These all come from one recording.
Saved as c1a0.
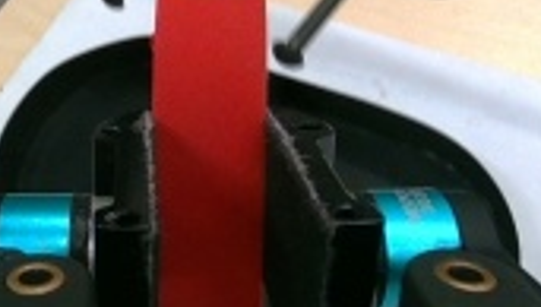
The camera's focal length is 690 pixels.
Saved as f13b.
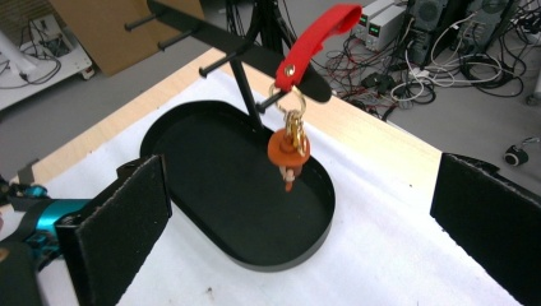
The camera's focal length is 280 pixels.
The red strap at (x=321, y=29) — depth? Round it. That's 8 inches.
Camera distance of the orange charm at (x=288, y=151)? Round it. Estimated at 9 inches.
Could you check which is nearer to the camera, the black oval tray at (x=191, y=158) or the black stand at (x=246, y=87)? It's the black stand.
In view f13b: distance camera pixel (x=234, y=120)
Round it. 17 inches from the camera.
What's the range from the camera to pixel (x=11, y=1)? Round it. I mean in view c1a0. That's 22 inches.
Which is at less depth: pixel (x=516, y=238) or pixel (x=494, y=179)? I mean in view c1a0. Pixel (x=516, y=238) is in front.
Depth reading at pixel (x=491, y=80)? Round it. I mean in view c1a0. Approximately 15 inches.
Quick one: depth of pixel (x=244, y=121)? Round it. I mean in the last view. Looks like 17 inches.
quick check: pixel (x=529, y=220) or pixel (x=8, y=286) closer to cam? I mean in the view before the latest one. Closer: pixel (x=8, y=286)
